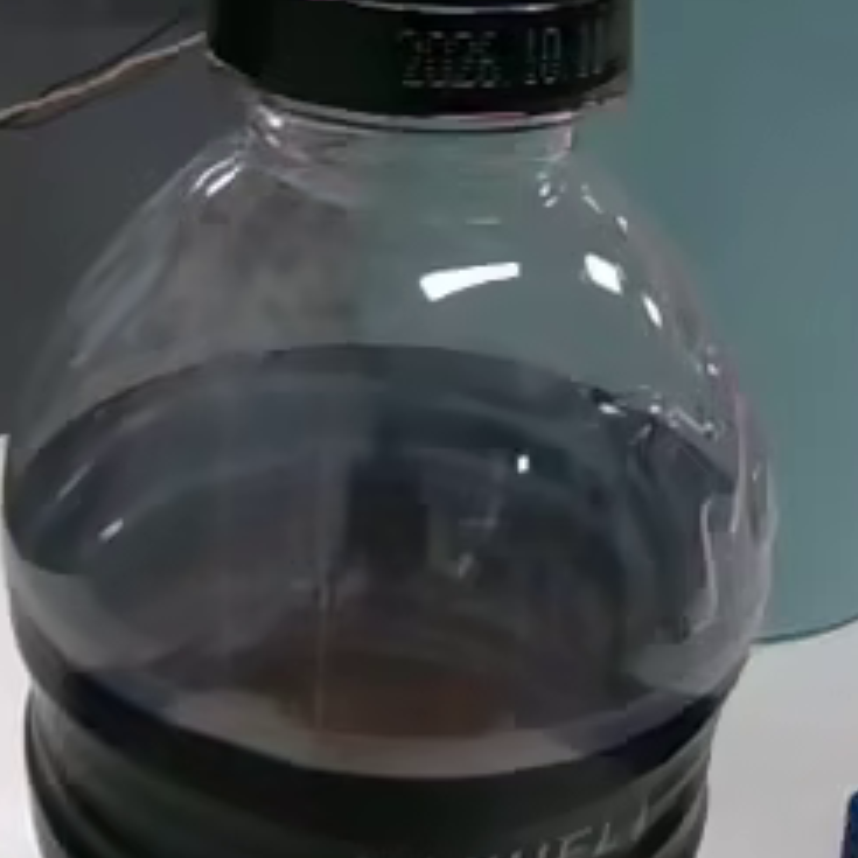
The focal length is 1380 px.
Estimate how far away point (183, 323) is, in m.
0.100
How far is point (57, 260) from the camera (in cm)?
242.4
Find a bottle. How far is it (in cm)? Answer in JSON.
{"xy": [383, 583], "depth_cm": 9.7}
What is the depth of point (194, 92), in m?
3.349
